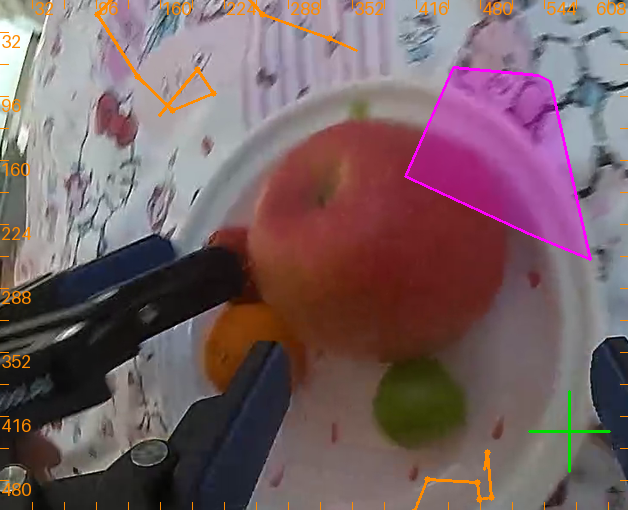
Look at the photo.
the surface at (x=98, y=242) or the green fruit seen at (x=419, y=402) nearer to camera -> The green fruit seen at (x=419, y=402)
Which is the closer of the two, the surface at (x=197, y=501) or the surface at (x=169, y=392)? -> The surface at (x=197, y=501)
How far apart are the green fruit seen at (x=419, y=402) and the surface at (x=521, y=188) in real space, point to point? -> About 77 mm
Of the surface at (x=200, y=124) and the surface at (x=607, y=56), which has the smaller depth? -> The surface at (x=607, y=56)
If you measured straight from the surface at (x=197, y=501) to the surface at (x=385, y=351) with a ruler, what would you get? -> About 94 mm
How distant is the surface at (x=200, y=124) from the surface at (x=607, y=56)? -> About 203 mm
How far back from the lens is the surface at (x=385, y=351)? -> About 160 mm
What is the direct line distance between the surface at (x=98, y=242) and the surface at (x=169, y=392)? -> About 112 mm
